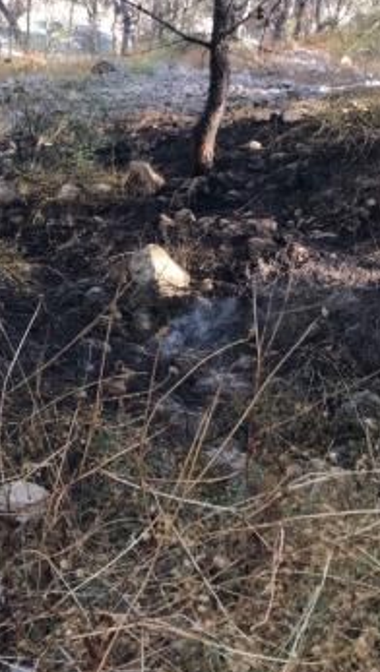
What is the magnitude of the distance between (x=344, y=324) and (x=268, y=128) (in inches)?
143

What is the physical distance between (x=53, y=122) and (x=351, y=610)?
20.6 feet

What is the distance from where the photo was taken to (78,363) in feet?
14.6

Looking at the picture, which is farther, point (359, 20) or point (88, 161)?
point (359, 20)

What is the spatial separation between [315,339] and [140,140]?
12.6 ft

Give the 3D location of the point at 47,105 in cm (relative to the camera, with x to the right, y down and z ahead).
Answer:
(-124, -202, 901)

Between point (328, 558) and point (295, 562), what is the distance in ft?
1.24

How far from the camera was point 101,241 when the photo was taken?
19.1 feet

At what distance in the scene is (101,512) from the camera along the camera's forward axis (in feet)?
9.23

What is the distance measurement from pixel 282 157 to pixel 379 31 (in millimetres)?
7875

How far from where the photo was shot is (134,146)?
7.72 metres

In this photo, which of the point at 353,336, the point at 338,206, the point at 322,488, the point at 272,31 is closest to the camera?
the point at 322,488

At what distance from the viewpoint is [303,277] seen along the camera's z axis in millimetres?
5077

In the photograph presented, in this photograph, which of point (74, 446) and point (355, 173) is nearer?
point (74, 446)

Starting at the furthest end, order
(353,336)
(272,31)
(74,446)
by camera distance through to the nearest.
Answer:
(272,31)
(353,336)
(74,446)

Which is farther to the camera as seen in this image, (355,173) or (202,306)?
(355,173)

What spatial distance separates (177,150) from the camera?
758cm

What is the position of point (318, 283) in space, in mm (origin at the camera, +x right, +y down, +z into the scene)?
(606, -251, 5019)

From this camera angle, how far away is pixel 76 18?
41.5 m

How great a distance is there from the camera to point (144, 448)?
2.77m

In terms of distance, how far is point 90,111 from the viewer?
8.80 meters

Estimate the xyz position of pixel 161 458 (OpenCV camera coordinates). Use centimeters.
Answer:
(-9, 37, 334)

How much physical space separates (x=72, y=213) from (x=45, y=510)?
380 cm
